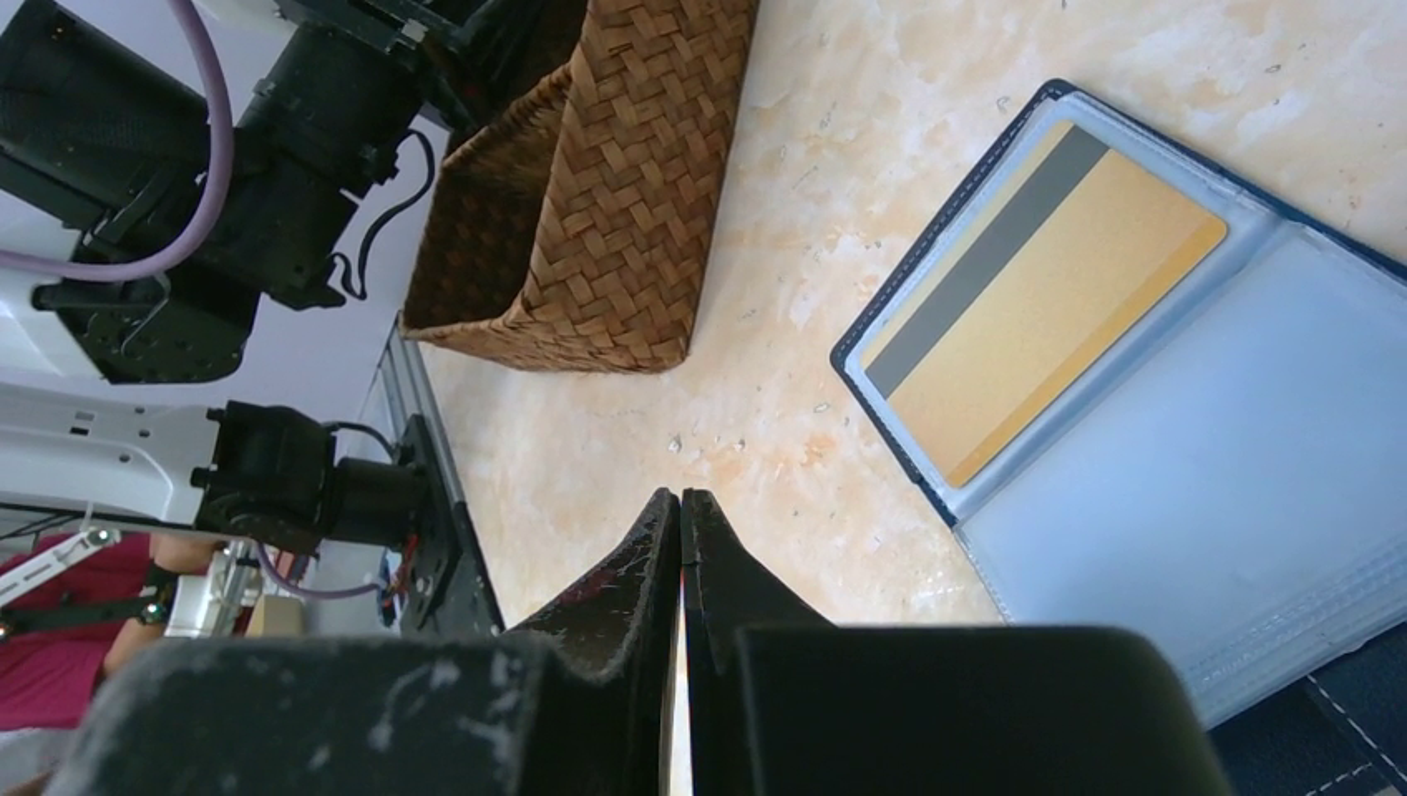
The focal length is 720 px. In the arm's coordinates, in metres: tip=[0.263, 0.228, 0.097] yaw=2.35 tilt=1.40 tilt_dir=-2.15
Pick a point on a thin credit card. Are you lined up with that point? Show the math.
Thin credit card: at (1087, 236)
Where the gripper would land, going straight down: (930, 559)
Gap right in the picture ≈ 0.065 m
Gap up in the picture ≈ 0.063 m
Picture right, in the arm's axes = (cos(yaw), sin(yaw)) = (cos(2.35), sin(2.35)) = (-0.703, 0.711)
Picture up, in the arm's axes = (-sin(yaw), cos(yaw)) = (-0.711, -0.703)
Move = gap right × picture right + gap up × picture up = 0.065 × (-0.703, 0.711) + 0.063 × (-0.711, -0.703) = (-0.090, 0.002) m
Goal = tip + move = (0.263, 0.228) + (-0.090, 0.002) = (0.173, 0.230) m
Distance to move = √((-0.090)² + 0.002²) = 0.090 m
Lined up (within 0.02 m)? 0.090 ≥ 0.02, so no
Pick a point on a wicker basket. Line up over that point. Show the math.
Wicker basket: at (569, 231)
Where the gripper would land, going straight down: (930, 559)
Gap right in the picture ≈ -0.095 m
Gap up in the picture ≈ 0.134 m
Picture right, in the arm's axes = (cos(yaw), sin(yaw)) = (cos(2.35), sin(2.35)) = (-0.703, 0.711)
Picture up, in the arm's axes = (-sin(yaw), cos(yaw)) = (-0.711, -0.703)
Move = gap right × picture right + gap up × picture up = -0.095 × (-0.703, 0.711) + 0.134 × (-0.711, -0.703) = (-0.028, -0.162) m
Goal = tip + move = (0.263, 0.228) + (-0.028, -0.162) = (0.235, 0.066) m
Distance to move = √((-0.028)² + (-0.162)²) = 0.164 m
Lined up already (within 0.02 m)? 0.164 ≥ 0.02, so no
